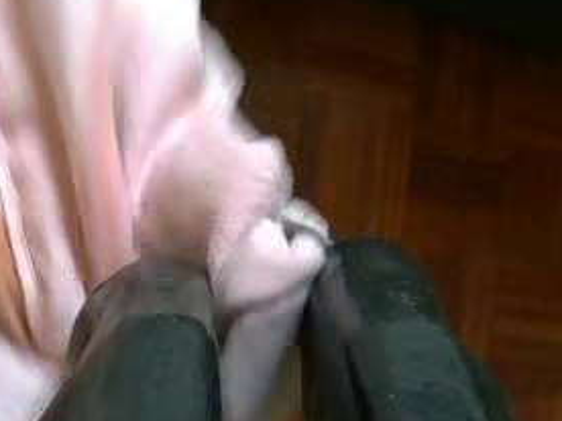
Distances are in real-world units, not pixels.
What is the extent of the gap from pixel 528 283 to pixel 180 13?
35.21 inches

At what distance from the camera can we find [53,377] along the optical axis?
0.336 feet

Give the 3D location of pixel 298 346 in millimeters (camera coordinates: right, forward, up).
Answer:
(2, 88, -15)

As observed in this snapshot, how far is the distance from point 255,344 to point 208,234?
0.047 feet

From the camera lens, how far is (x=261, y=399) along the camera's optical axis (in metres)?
0.087

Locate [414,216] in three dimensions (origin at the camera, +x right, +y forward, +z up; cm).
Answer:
(13.8, 88.5, -0.7)

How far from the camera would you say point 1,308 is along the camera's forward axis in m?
0.102

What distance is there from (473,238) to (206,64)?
2.742 feet

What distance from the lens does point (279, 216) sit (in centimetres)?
9.4

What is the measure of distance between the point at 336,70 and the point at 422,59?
0.103 m

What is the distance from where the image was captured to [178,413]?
0.060 meters

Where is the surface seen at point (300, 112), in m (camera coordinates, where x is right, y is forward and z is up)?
(0.016, 0.836, 0.098)

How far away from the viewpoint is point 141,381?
62 mm

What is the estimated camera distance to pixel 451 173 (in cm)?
90.6

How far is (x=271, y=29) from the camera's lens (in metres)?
0.825

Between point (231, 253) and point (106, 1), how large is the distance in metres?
0.043

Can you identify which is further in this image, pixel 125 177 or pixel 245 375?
pixel 125 177

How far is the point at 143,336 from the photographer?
6.8 cm

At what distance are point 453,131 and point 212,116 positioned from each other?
2.721 feet
